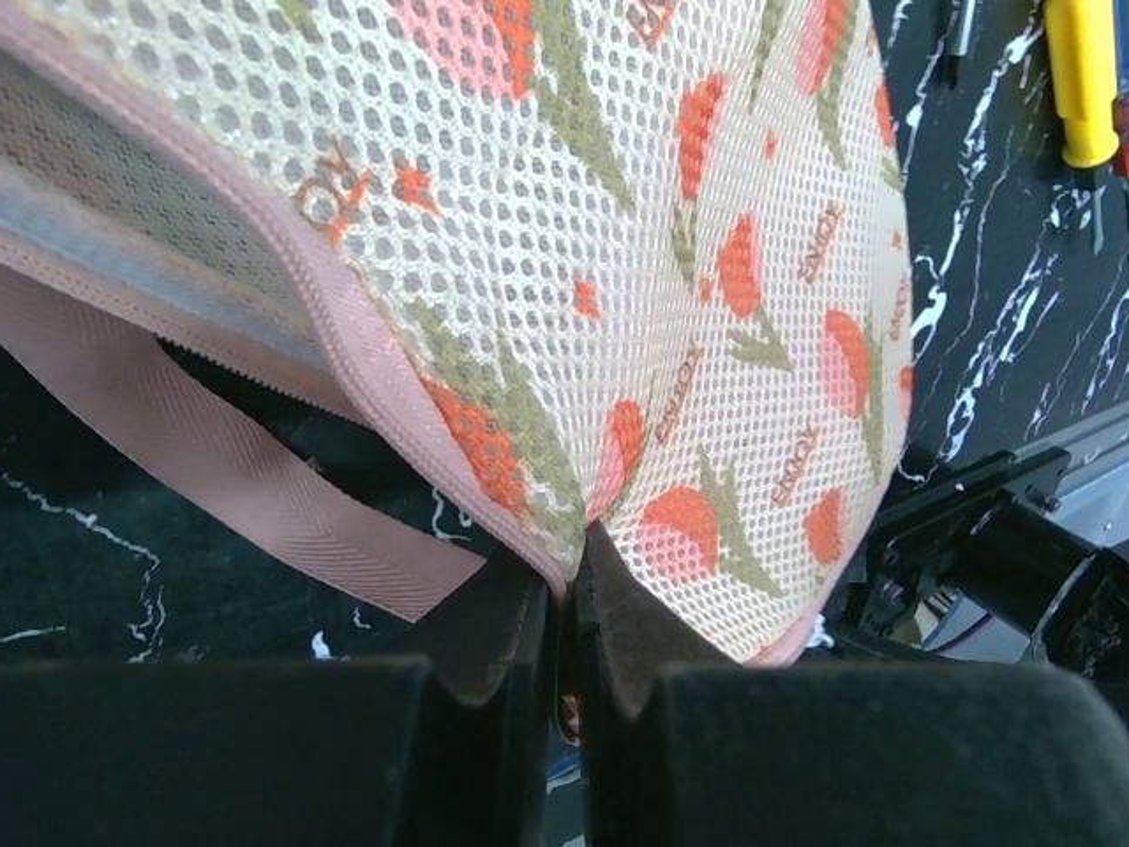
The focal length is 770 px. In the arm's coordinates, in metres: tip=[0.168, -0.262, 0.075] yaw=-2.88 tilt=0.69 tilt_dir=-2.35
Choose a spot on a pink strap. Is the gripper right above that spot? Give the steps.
Pink strap: at (90, 357)
Spot straight below the gripper: (425, 400)
Gap right in the image ≈ -0.066 m
Gap up in the image ≈ 0.031 m
Image right, in the arm's axes = (cos(yaw), sin(yaw)) = (cos(-2.88), sin(-2.88)) = (-0.966, -0.259)
Image up, in the arm's axes = (-sin(yaw), cos(yaw)) = (0.259, -0.966)
Move = gap right · image right + gap up · image up = -0.066 · (-0.966, -0.259) + 0.031 · (0.259, -0.966) = (0.072, -0.013) m
Target = tip + move = (0.168, -0.262) + (0.072, -0.013) = (0.240, -0.275) m
Length of the move = √(0.072² + (-0.013)²) = 0.073 m
Lined up (within 0.02 m)? 0.073 ≥ 0.02, so no
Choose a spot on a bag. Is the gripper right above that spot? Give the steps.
Bag: at (507, 219)
Spot straight below the gripper: (425, 400)
Gap right in the image ≈ -0.012 m, ignoring height (the point only appears right of the landing spot because of the viewpoint)
Gap up in the image ≈ 0.062 m
Image right, in the arm's axes = (cos(yaw), sin(yaw)) = (cos(-2.88), sin(-2.88)) = (-0.966, -0.259)
Image up, in the arm's axes = (-sin(yaw), cos(yaw)) = (0.259, -0.966)
Move = gap right · image right + gap up · image up = -0.012 · (-0.966, -0.259) + 0.062 · (0.259, -0.966) = (0.028, -0.057) m
Target = tip + move = (0.168, -0.262) + (0.028, -0.057) = (0.196, -0.319) m
Length of the move = √(0.028² + (-0.057)²) = 0.064 m
Lined up (within 0.02 m)? 0.064 ≥ 0.02, so no
